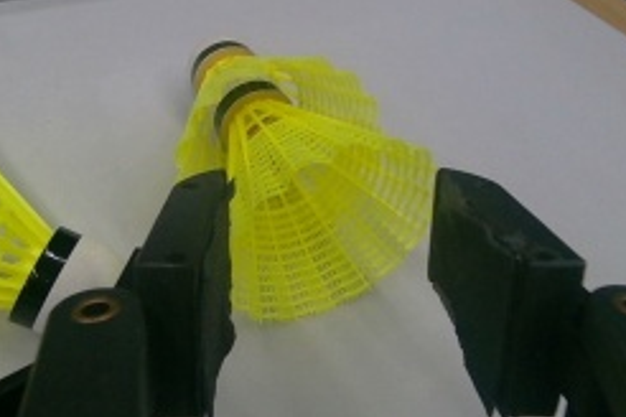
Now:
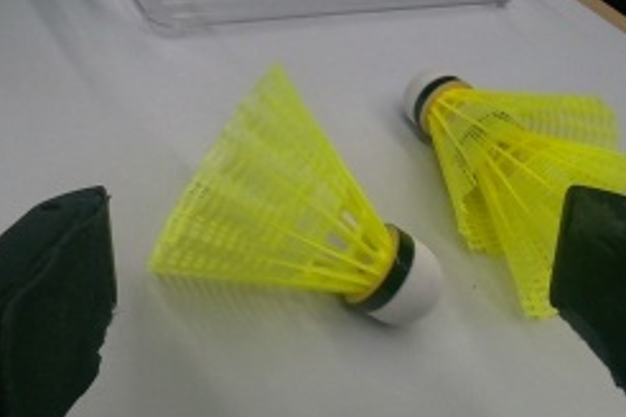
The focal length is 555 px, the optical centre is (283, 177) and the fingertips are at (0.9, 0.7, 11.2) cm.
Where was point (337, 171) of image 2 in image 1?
out of view
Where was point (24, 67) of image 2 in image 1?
out of view
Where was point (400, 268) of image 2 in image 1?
[39, 280]
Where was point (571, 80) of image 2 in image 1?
[438, 32]
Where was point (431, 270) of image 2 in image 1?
[95, 278]
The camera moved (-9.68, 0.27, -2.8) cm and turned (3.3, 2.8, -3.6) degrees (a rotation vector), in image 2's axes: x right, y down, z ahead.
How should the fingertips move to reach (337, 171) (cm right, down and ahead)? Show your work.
Same point in image 1: out of view, so can't triangulate
Estimated depth ≈ 14.6 cm
Right of the camera = (x − centre x) × depth ÷ focal length = (337 − 283) × 14.6 ÷ 555 = 1.4 cm
Down from the camera = (y − centre y) × depth ÷ focal length = (171 − 177) × 14.6 ÷ 555 = -0.2 cm
From the fingertips = (right, down, depth) − fingertips = (1.4, -0.2, 14.6) − (0.9, 0.7, 11.2) = (0.5, -0.9, 3.4) cm
Would the fingertips close on that exact spot? no
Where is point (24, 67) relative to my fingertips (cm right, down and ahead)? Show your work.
Same point in image 1: out of view, so can't triangulate
Estimated depth ≈ 20.4 cm
Right of the camera = (x − centre x) × depth ÷ focal length = (24 − 283) × 20.4 ÷ 555 = -9.5 cm
Down from the camera = (y − centre y) × depth ÷ focal length = (67 − 177) × 20.4 ÷ 555 = -4.0 cm
From the fingertips = (right, down, depth) − fingertips = (-9.5, -4.0, 20.4) − (0.9, 0.7, 11.2) = (-10.4, -4.7, 9.2) cm
Would the fingertips close on that exact spot? no
